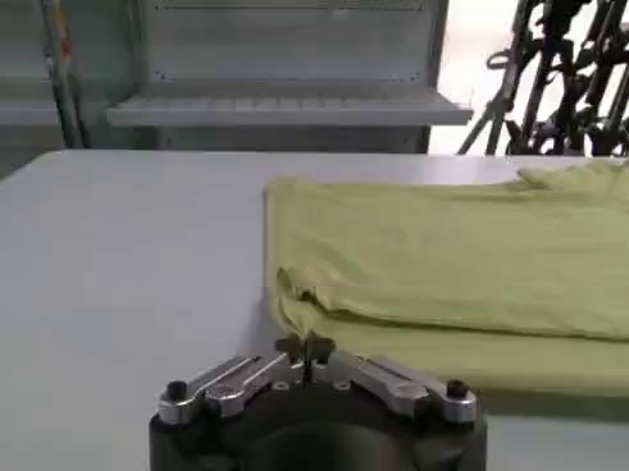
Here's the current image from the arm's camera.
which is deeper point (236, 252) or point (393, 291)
Point (236, 252)
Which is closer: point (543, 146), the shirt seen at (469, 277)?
The shirt seen at (469, 277)
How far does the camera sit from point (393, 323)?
263 mm
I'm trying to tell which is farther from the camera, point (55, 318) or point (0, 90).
Point (0, 90)
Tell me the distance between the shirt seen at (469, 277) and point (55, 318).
283 mm
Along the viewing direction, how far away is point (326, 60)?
1319 mm
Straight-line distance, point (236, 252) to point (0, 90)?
1217 mm
